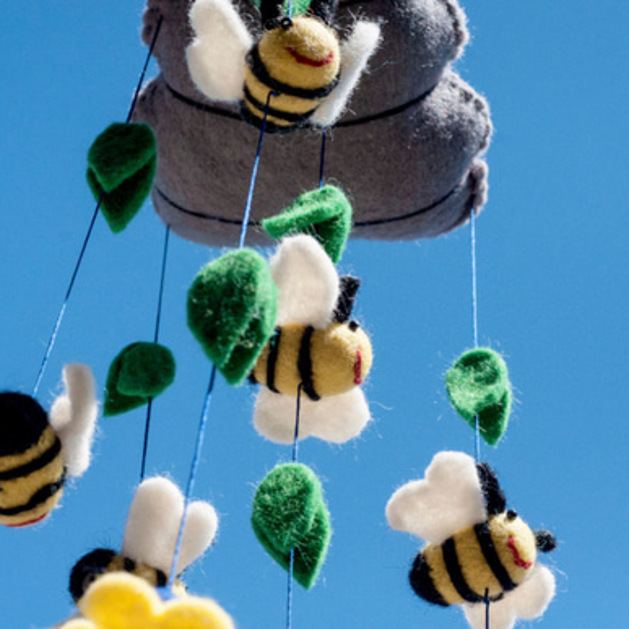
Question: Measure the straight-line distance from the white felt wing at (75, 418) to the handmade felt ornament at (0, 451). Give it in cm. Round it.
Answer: 4 cm

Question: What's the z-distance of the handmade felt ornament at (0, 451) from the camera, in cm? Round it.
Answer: 58 cm

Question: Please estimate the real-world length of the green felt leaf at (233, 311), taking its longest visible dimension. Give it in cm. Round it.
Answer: 5 cm

